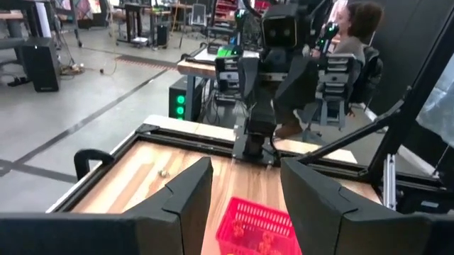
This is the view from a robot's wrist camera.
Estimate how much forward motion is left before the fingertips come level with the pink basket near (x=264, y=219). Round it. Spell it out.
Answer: twenty-nine centimetres
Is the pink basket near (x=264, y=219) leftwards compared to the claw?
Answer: no
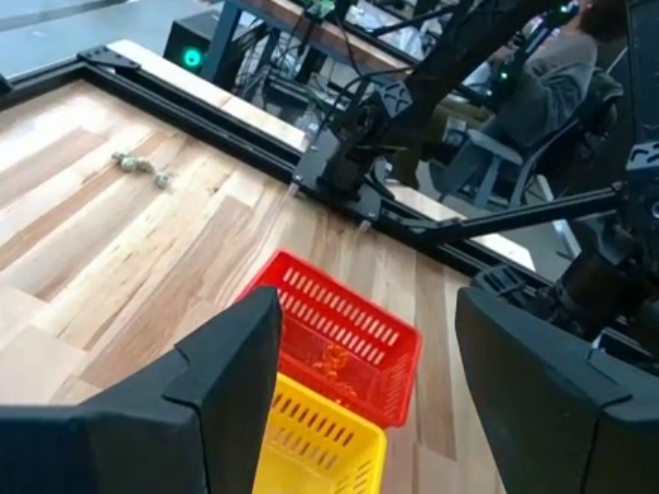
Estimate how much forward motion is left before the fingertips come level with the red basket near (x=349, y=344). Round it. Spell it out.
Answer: twenty-nine centimetres
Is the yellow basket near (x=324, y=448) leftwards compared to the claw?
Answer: yes
